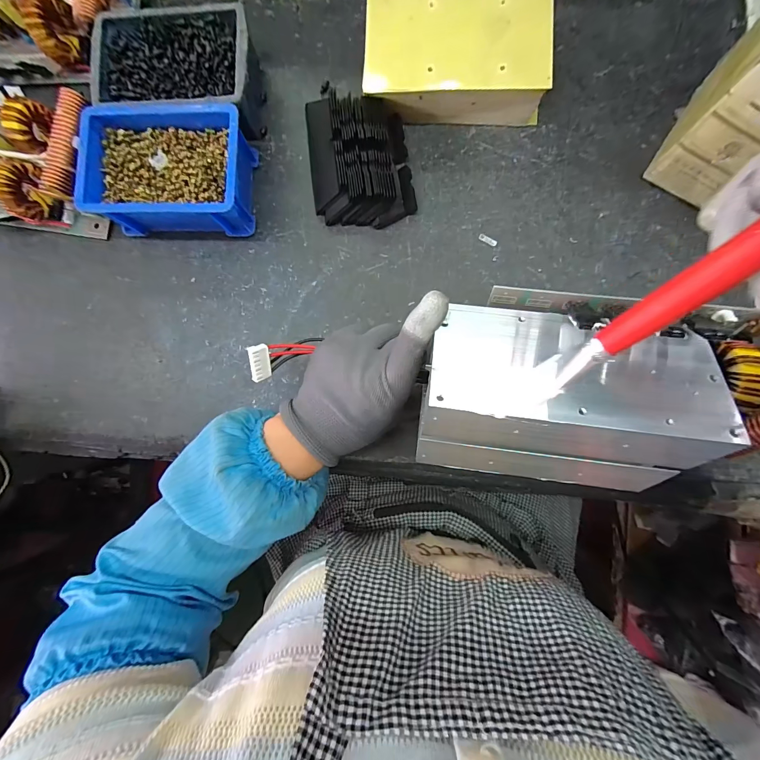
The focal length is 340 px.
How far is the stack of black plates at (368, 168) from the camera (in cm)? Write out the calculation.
Edges: (361, 96), (361, 226)
True size: about 12.6 cm
Apparent size = 226 - 96 = 130 px
Distance from the camera = focal length * true size / apparent size = 340 * 12.6 / 130 = 33.0 cm
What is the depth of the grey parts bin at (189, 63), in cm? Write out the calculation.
Edges: (90, 72), (262, 72)
True size: about 16.9 cm
Apparent size = 262 - 90 = 172 px
Distance from the camera = focal length * true size / apparent size = 340 * 16.9 / 172 = 33.4 cm
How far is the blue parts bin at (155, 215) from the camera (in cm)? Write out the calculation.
Edges: (76, 163), (257, 163)
True size: about 17.4 cm
Apparent size = 257 - 76 = 181 px
Distance from the camera = focal length * true size / apparent size = 340 * 17.4 / 181 = 32.7 cm
